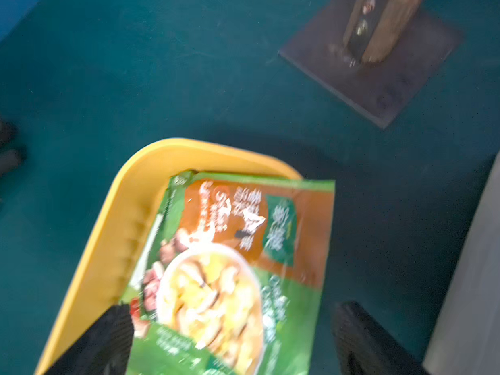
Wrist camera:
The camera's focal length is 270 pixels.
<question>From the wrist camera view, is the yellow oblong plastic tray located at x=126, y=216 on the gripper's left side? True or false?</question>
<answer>true</answer>
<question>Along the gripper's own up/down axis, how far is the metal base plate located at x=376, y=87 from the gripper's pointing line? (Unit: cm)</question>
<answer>up 3.2 centimetres</answer>
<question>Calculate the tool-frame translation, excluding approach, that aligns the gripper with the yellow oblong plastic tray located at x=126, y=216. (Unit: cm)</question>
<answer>left 9.1 centimetres; down 5.5 centimetres</answer>
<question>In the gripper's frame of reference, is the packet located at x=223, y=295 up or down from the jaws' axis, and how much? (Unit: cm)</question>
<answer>down 8.3 centimetres</answer>
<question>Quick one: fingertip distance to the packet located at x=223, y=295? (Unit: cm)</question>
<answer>11.6 centimetres</answer>
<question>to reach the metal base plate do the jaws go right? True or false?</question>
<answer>true</answer>
